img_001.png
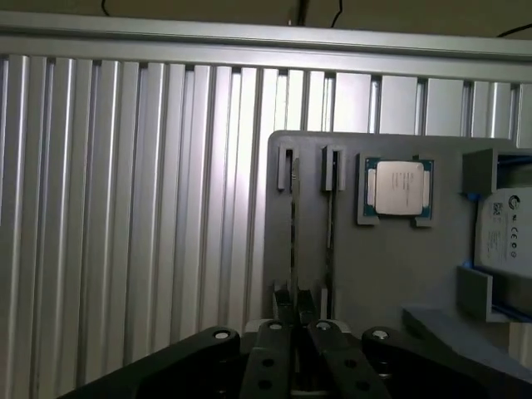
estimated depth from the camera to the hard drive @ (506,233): 0.229 metres.
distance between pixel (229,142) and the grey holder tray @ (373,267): 0.159 metres.
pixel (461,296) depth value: 0.262 metres.
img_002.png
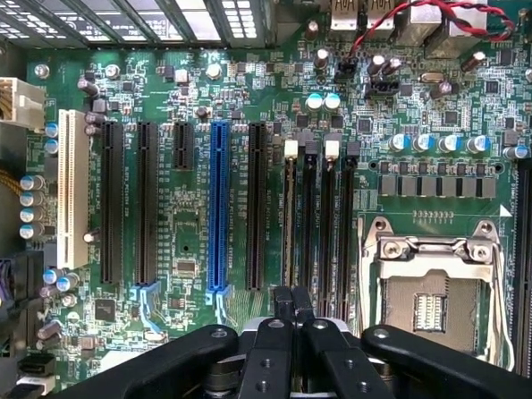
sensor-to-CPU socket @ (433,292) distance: 0.189 metres.
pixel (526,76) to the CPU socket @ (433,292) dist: 0.124 metres.
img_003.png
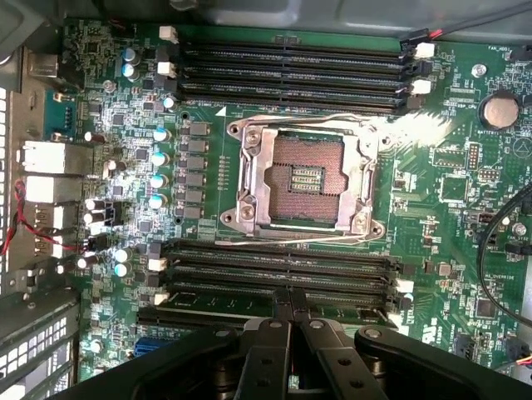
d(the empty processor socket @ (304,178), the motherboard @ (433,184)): 0.080 metres.
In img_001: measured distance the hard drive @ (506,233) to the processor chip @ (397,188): 0.080 metres.
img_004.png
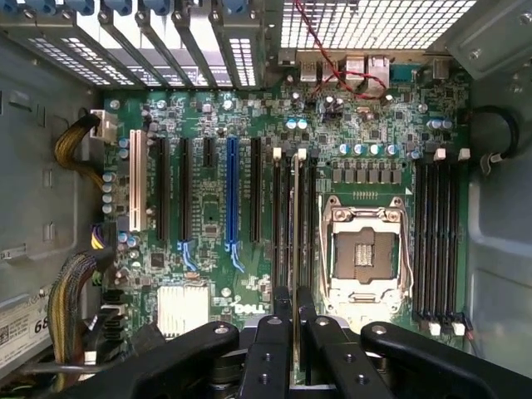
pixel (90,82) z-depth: 0.267 metres.
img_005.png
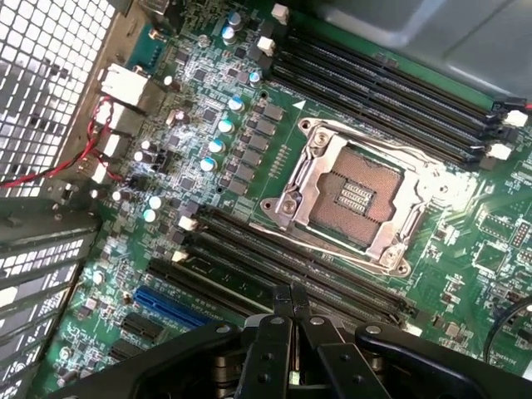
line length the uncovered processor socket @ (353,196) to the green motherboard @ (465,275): 0.086 metres.
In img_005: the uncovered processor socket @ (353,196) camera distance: 0.204 metres.
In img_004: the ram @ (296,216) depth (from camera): 0.283 metres.
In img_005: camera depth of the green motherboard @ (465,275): 0.201 metres.
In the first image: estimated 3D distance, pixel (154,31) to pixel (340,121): 0.176 metres.
